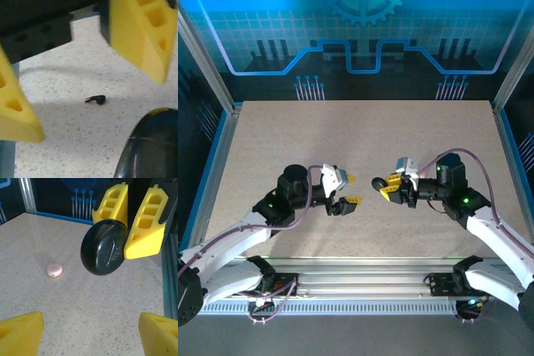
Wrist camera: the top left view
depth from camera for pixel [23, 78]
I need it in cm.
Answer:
57.6
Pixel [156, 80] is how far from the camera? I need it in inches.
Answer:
6.3
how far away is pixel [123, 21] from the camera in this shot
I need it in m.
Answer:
0.170
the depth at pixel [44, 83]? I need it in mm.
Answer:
549
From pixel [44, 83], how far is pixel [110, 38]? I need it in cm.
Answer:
36.8
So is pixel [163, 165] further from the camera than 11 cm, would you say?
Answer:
No.
